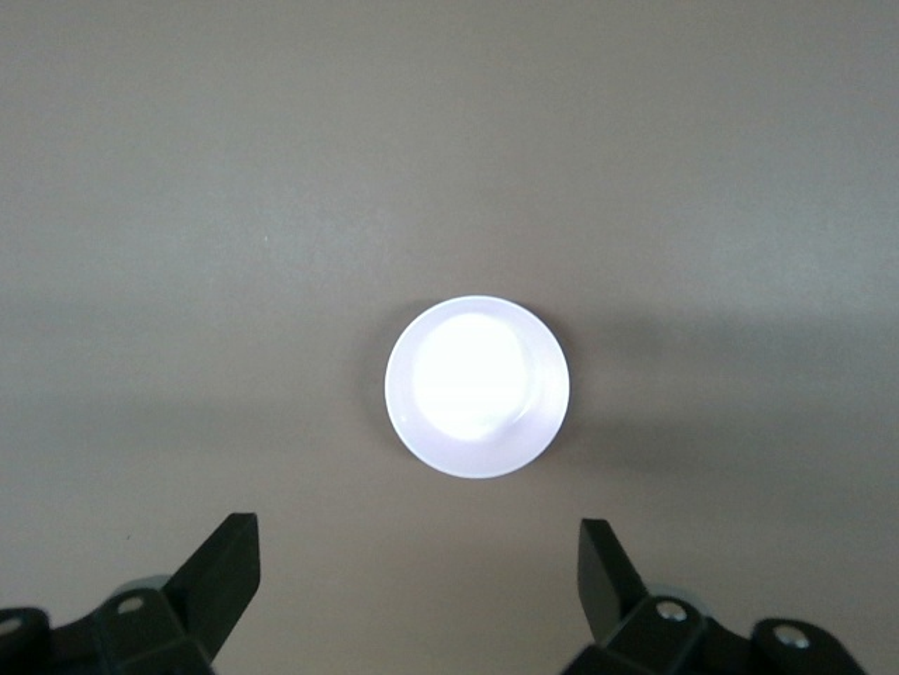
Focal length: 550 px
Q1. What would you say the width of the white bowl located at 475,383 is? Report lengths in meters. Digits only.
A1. 0.122

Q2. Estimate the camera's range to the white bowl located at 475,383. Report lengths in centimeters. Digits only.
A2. 38.9

